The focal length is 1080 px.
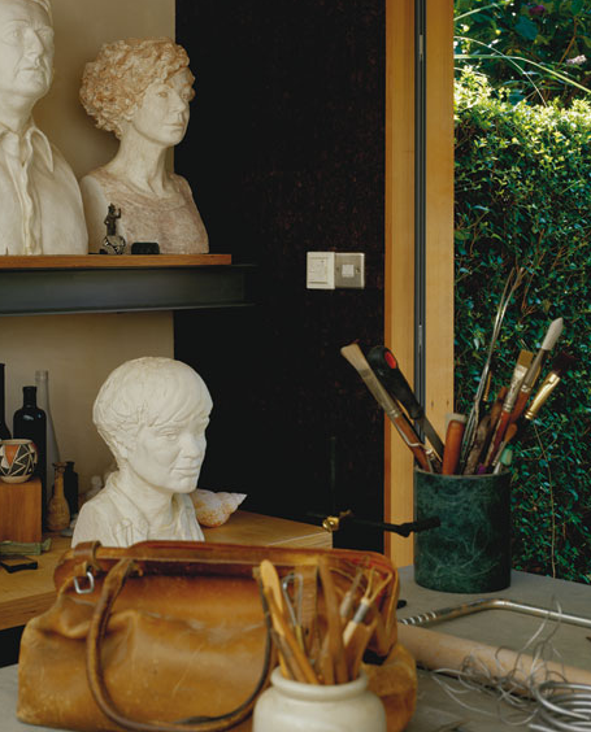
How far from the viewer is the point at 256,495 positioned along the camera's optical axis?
138 inches

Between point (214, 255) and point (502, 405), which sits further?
point (214, 255)

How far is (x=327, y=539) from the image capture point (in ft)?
10.5

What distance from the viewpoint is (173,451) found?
261cm

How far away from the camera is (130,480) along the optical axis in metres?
2.68

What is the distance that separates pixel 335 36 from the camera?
3145mm

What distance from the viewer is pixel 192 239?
131 inches

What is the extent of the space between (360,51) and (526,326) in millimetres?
1036

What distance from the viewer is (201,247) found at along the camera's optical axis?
3.35m

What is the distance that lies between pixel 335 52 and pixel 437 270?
71cm

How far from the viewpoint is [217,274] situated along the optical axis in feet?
10.8

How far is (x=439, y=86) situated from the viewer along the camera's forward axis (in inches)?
123

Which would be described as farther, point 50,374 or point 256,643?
point 50,374

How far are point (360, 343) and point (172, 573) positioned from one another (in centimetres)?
203

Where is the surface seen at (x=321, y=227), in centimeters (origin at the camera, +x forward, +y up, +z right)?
(322, 41, 8)

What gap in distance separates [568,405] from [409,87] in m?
1.16

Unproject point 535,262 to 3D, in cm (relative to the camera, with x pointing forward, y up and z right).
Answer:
(355, 34, 79)

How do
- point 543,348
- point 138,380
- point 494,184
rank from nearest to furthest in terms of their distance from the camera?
point 543,348, point 138,380, point 494,184

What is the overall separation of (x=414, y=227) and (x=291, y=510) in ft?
3.18

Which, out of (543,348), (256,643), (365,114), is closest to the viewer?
(256,643)

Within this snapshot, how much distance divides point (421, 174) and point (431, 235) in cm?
18

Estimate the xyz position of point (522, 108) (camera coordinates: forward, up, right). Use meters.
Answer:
(3.57, 0.85, 0.75)

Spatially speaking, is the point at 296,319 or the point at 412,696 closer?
the point at 412,696
